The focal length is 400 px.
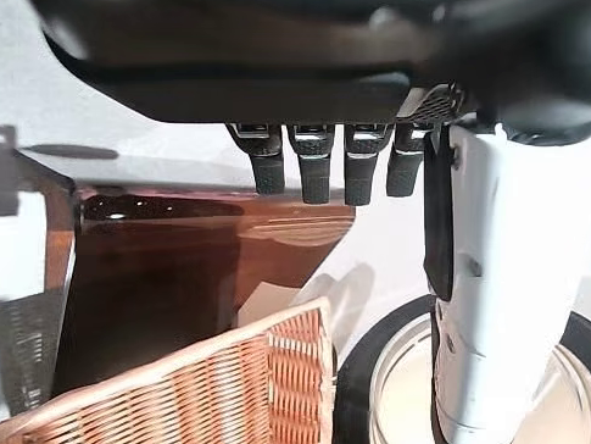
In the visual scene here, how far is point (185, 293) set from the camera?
424mm

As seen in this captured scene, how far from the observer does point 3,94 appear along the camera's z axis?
59.5 cm

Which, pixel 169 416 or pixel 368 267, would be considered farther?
pixel 368 267

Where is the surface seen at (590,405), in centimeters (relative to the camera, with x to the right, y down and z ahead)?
(35.8, 22.4, 43.4)

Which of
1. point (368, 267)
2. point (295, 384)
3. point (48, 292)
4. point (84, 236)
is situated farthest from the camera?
point (368, 267)

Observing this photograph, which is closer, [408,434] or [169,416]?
[169,416]

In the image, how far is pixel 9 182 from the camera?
0.600 m

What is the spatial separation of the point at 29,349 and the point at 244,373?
37.1 cm

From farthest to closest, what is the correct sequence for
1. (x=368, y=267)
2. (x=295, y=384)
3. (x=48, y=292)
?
(x=368, y=267) → (x=48, y=292) → (x=295, y=384)

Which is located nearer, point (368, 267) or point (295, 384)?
point (295, 384)

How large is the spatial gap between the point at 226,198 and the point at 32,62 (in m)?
0.438

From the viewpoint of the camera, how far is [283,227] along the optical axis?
43.3cm

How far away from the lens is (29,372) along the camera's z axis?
23.49 inches

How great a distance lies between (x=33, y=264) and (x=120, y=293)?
1.085 feet

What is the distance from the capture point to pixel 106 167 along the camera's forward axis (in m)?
0.676

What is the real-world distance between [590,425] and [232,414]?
16.35 inches

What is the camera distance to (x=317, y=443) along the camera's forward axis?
1.401 ft

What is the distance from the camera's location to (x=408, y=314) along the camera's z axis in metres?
0.649

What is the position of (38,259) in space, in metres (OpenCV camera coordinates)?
(-0.372, 0.055, 0.619)

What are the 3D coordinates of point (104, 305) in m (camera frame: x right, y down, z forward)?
(-0.169, 0.075, 0.370)

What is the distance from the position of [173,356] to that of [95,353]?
6.18 inches

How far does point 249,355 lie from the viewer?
16.50 inches

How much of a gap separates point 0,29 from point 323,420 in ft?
2.185
